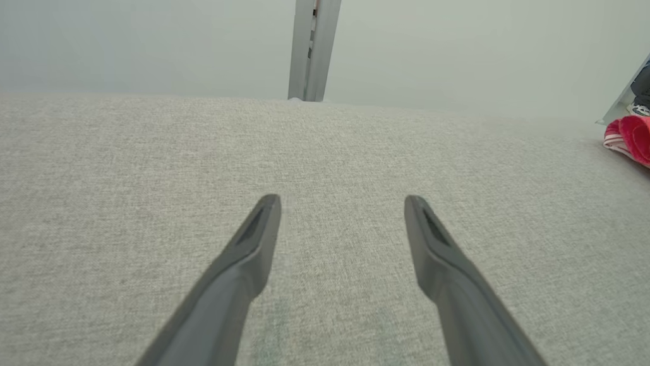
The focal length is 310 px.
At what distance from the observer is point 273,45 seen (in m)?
0.550

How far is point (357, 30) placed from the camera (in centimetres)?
57.5

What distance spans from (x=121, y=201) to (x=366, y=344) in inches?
5.77

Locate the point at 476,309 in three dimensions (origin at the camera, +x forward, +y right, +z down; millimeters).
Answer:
(64, 33, 27)

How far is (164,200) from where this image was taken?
0.173m

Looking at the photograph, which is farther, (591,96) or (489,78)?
(591,96)

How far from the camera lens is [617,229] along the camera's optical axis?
8.71 inches

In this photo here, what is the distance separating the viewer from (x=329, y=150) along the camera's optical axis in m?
0.241

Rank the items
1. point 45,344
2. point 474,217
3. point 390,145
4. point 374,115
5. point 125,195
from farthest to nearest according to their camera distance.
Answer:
point 374,115
point 390,145
point 474,217
point 125,195
point 45,344

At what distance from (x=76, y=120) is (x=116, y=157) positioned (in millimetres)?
67

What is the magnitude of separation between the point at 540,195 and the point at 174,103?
12.64 inches

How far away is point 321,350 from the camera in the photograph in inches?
4.90

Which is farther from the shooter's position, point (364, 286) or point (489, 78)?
point (489, 78)

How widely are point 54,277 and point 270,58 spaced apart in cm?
50.9

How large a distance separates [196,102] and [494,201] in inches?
10.38

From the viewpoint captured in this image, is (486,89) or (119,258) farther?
(486,89)

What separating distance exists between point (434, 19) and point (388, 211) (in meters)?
0.563

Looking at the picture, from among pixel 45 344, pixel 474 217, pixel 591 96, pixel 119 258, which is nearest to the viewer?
pixel 45 344

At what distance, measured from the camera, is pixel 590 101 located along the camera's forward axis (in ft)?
2.900

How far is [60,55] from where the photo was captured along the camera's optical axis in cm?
47.0

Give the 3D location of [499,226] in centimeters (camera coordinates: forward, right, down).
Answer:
(19.9, 11.7, 2.9)

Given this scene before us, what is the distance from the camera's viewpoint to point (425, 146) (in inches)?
10.74

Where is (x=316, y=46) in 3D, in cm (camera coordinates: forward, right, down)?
(57.3, -1.3, -25.6)
